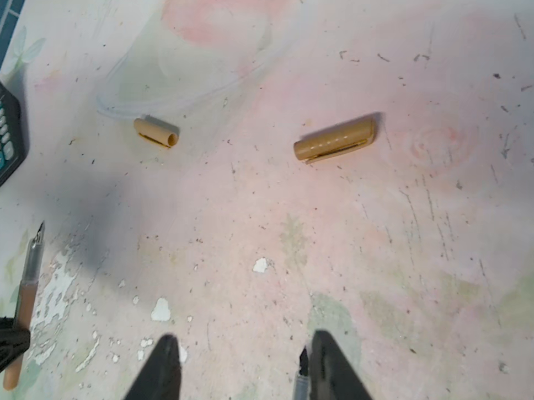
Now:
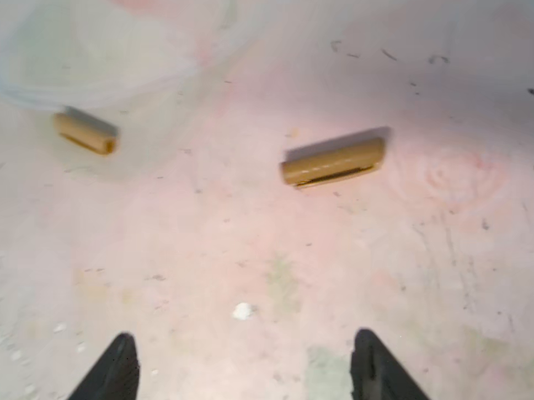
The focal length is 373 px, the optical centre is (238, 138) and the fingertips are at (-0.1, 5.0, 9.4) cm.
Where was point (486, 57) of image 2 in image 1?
[459, 52]
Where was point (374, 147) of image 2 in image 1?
[366, 126]
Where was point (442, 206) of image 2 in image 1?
[423, 172]
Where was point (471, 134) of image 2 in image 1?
[447, 113]
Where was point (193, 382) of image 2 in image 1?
[219, 326]
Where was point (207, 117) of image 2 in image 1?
[244, 115]
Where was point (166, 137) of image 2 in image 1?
[213, 132]
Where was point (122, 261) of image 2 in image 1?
[173, 229]
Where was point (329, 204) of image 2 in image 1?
[333, 175]
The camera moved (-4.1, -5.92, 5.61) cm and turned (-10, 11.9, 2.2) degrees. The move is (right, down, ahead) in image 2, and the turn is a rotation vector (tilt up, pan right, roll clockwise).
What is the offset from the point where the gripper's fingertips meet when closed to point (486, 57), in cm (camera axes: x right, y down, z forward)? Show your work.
Match in image 1: (459, 52)
Lens distortion: small
Corrected for the turn = (459, 52) rotated by (10, -11.9, -2.2) degrees = (369, -15)
Parallax in x = 369 - 486 = -117 px
Pixels from centre = 369 - 238 = 131 px
Depth = (focal length * move right - pixels from centre * move ahead) / parallax = (373 * (-4.1) - 131 * 5.61) / (-117) = (-1529.3 - 734.91) / (-117) = -2264.21 / (-117) = 19.4 cm
Right of the camera: about 12.9 cm
Down from the camera: about -4.0 cm
Offset = (right, down, depth) - fingertips = (12.9, -4.0, 19.4) - (-0.1, 5.0, 9.4) = (13.0, -9.0, 10.0) cm
Would closing now pinch that exact spot? no
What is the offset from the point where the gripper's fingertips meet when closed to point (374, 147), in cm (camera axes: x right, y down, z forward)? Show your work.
Match in image 1: (366, 126)
Lens distortion: small
Corrected for the turn = (366, 126) rotated by (10, -11.9, -2.2) degrees = (284, 58)
Parallax in x = 284 - 374 = -90 px
Pixels from centre = 284 - 238 = 46 px
Depth = (focal length * move right - pixels from centre * move ahead) / parallax = (373 * (-4.1) - 46 * 5.61) / (-90) = (-1529.3 - 258.06) / (-90) = -1787.36 / (-90) = 19.9 cm
Right of the camera = (x - centre x) * depth / focal length = (374 - 238) * 19.9 / 373 = 7.3 cm
Down from the camera = (y - centre y) * depth / focal length = (147 - 138) * 19.9 / 373 = 0.5 cm
Offset = (right, down, depth) - fingertips = (7.3, 0.5, 19.9) - (-0.1, 5.0, 9.4) = (7.4, -4.5, 10.5) cm
Would closing now pinch that exact spot? no
